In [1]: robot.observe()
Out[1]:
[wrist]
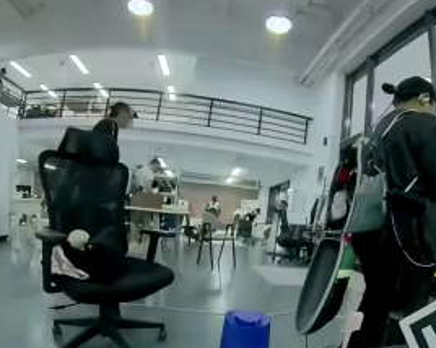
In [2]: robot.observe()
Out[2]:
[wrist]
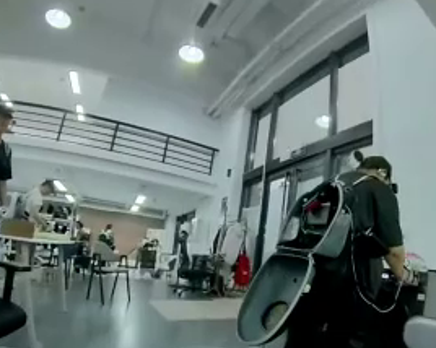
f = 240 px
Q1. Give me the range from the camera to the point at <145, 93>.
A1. about 6.75 metres

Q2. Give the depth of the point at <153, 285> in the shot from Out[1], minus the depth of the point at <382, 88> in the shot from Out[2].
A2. -1.67 metres

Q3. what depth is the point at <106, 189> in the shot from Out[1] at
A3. about 1.43 metres

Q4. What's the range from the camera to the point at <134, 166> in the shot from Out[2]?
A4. about 5.98 metres

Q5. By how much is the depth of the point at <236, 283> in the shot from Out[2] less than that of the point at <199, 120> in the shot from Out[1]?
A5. 2.41 metres

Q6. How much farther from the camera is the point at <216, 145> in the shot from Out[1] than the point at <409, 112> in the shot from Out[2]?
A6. 3.99 metres

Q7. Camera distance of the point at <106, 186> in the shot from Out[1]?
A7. about 1.44 metres

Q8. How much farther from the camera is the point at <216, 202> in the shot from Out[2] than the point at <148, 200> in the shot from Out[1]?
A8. 4.15 metres

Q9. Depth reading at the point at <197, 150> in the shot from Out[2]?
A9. about 6.81 metres

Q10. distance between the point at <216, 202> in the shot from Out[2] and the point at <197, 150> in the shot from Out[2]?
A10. about 1.57 metres

